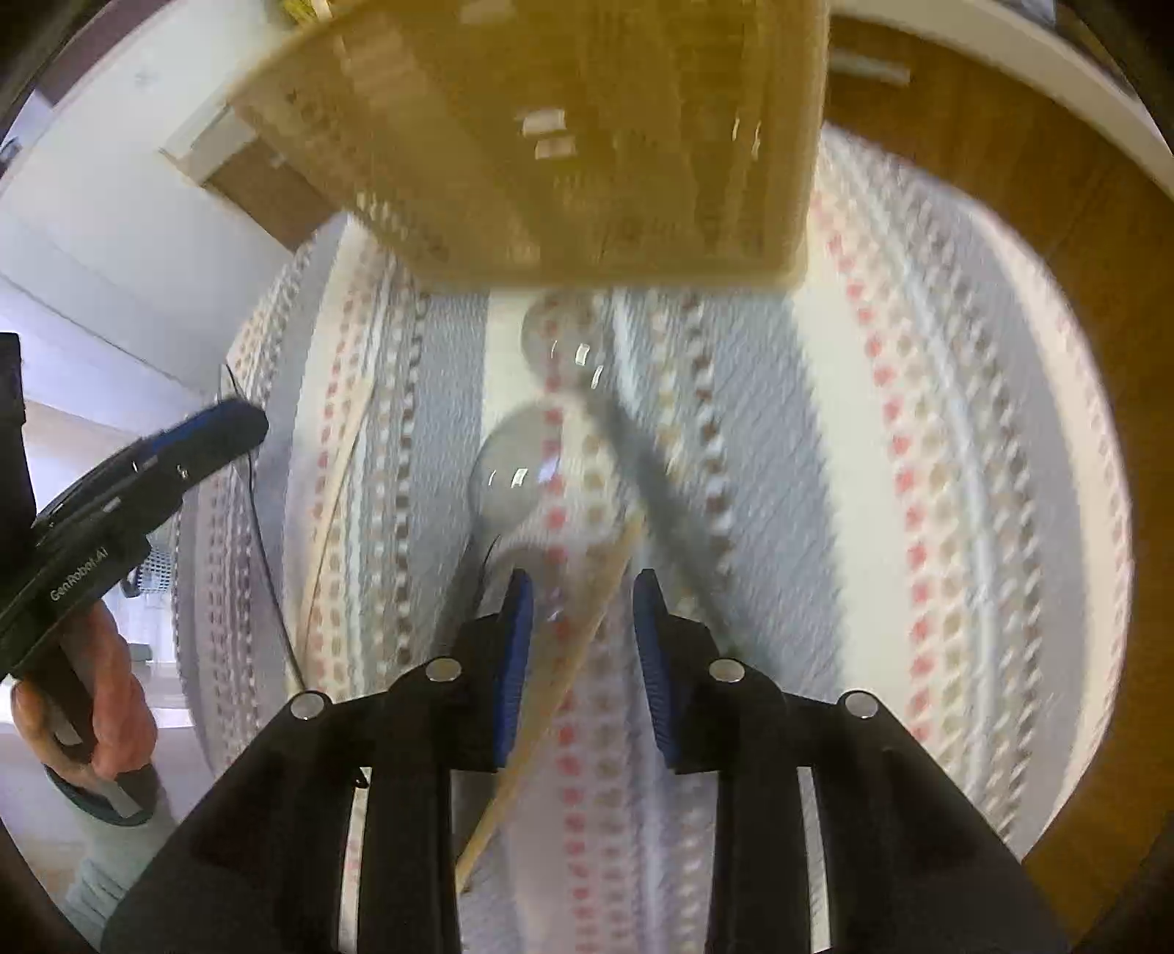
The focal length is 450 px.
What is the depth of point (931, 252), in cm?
14.0
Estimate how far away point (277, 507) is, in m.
0.22
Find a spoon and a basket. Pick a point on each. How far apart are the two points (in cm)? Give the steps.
Spoon: at (515, 461), depth: about 17.6 cm
Basket: at (503, 140), depth: about 11.5 cm
Offset across the image: about 10.3 cm
Depth offset = 17.6 - 11.5 = 6.1 cm
Total distance = sqrt(offset across the image^2 + depth offset^2) = sqrt(10.3^2 + 6.1^2) = 12.0 cm
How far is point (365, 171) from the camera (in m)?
0.13
